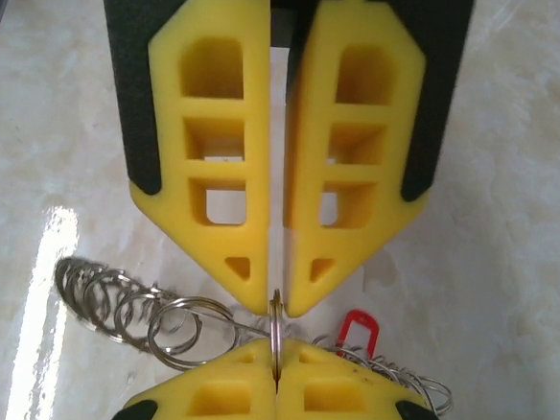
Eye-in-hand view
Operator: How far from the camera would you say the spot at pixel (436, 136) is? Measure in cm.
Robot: Its depth is about 6.9 cm.
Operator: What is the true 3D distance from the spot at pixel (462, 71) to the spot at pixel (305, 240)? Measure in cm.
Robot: It comes to 35.8 cm.
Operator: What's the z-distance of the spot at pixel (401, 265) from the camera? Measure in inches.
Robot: The spot at pixel (401, 265) sits about 10.3 in away.
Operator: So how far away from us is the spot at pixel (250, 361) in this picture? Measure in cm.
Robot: Estimated at 8.0 cm.
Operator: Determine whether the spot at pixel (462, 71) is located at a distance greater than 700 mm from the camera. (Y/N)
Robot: N
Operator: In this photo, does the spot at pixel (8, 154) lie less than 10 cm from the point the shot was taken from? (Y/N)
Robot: N
